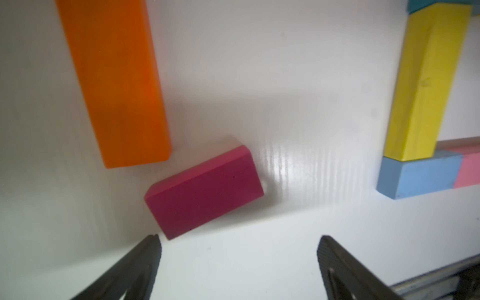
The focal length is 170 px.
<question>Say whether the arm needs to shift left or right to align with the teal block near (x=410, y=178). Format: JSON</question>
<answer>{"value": "right"}</answer>
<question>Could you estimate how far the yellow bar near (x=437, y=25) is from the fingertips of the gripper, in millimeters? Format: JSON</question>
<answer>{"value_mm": 164}</answer>
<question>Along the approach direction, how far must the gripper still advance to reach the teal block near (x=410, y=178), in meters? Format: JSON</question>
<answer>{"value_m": 0.038}</answer>
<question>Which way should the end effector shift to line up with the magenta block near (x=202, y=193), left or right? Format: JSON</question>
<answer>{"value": "left"}</answer>
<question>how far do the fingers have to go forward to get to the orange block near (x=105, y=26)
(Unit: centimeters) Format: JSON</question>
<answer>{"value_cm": 1.8}</answer>
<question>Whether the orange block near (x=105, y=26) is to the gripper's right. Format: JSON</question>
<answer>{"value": false}</answer>
